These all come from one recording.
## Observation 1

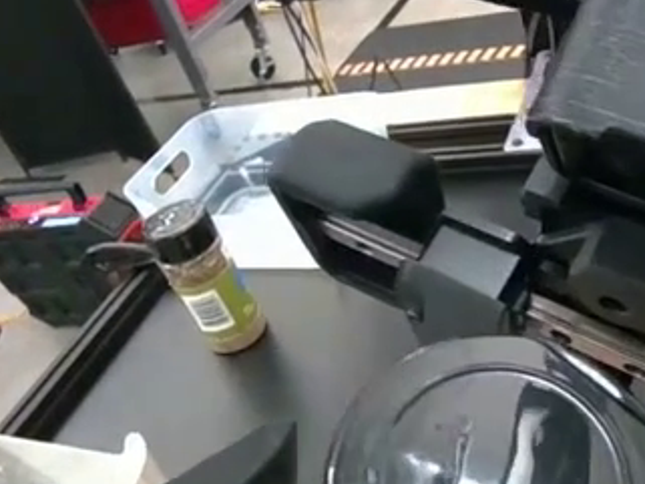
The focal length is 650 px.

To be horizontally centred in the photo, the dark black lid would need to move left.
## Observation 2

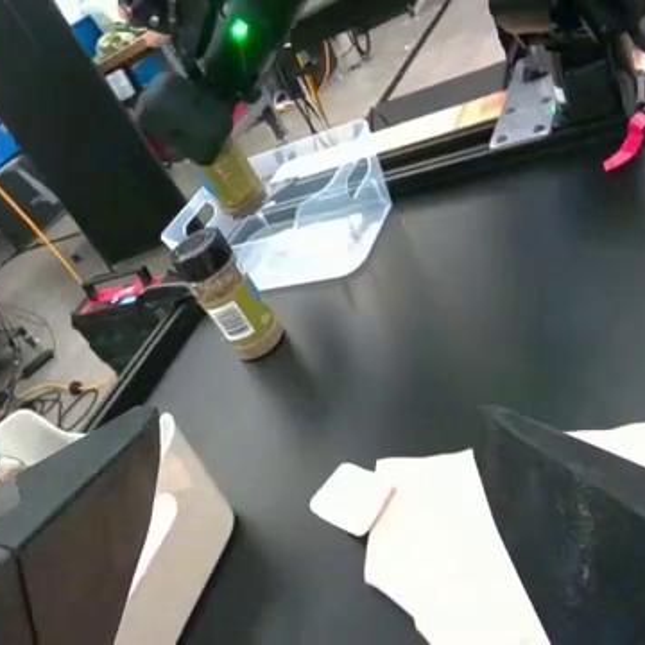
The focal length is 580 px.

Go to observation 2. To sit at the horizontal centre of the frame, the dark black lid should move right.
